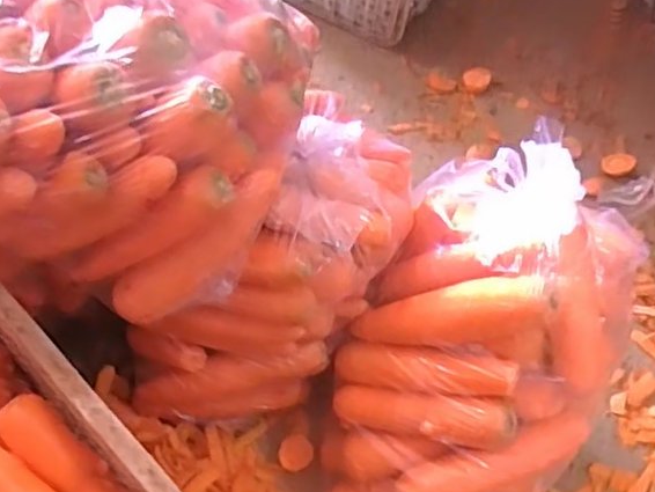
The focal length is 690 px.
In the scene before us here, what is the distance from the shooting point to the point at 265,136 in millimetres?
541

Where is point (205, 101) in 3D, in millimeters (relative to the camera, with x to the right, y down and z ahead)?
(-84, -96, 468)

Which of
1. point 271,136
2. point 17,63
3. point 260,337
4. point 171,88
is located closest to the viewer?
point 17,63

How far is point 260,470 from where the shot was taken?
2.446ft

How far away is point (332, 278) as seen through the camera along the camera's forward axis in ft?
2.01

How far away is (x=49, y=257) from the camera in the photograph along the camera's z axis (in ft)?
1.91

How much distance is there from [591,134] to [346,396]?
62.7 cm

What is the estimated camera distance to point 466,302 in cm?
62.8

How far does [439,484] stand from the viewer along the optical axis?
64.8cm

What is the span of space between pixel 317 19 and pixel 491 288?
728 millimetres

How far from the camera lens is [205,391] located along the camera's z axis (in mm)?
695

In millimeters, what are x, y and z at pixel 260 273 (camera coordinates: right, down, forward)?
(-57, 24, 575)

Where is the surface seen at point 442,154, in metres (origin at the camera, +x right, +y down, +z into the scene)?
(0.165, -0.130, 1.060)

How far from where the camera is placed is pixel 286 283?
591mm

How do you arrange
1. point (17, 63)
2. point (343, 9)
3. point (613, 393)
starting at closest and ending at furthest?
point (17, 63)
point (613, 393)
point (343, 9)

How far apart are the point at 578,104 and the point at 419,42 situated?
26.2cm

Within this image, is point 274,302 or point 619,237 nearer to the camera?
point 274,302

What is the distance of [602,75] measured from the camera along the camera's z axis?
1.19 meters

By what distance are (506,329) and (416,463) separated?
16.6 cm

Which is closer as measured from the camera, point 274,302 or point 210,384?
point 274,302

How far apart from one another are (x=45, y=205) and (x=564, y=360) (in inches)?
18.08

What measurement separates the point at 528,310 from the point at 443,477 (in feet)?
0.59

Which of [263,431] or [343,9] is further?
[343,9]
